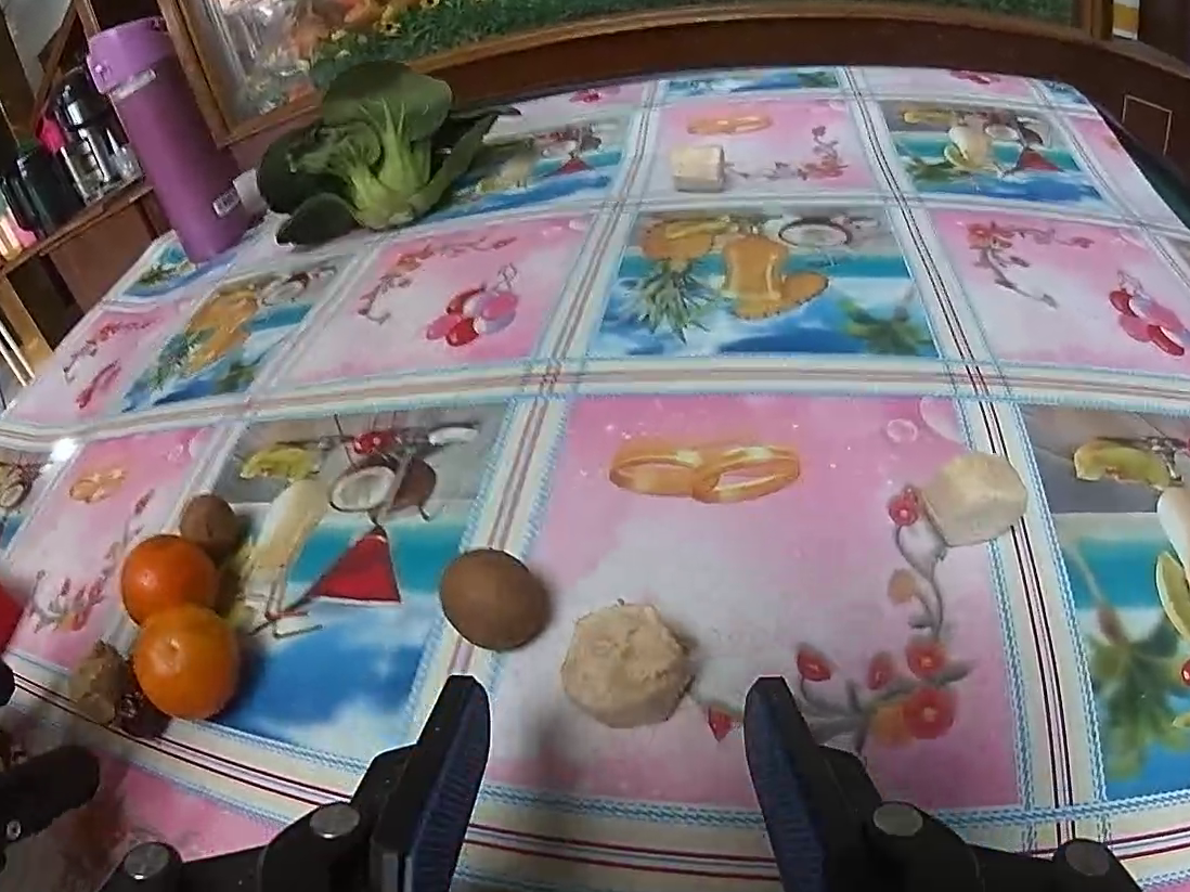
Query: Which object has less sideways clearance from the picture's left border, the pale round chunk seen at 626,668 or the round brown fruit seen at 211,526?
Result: The round brown fruit.
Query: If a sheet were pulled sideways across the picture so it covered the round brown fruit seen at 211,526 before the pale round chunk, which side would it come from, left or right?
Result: Left.
